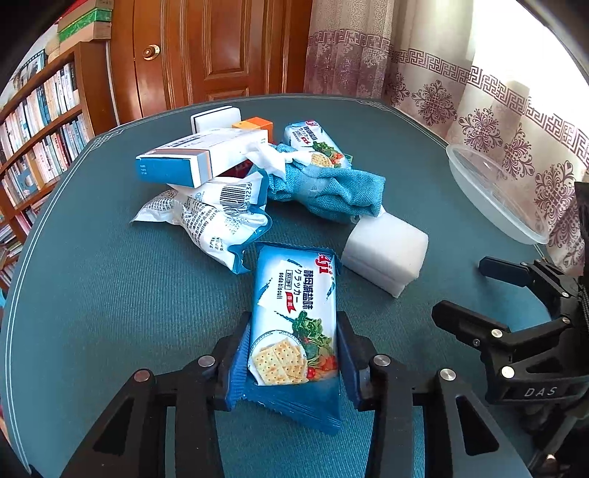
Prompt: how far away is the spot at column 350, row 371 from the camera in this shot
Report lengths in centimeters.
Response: Somewhere near 7.9 centimeters.

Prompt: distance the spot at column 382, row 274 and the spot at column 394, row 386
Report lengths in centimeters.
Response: Roughly 8.7 centimeters.

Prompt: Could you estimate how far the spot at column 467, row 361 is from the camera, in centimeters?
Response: The camera is 11.6 centimeters from the spot at column 467, row 361.

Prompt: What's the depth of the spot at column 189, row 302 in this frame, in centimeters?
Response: 13.0 centimeters.

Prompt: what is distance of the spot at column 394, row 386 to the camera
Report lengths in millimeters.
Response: Maybe 61 millimeters.

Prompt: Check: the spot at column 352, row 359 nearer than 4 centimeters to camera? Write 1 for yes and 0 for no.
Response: 0

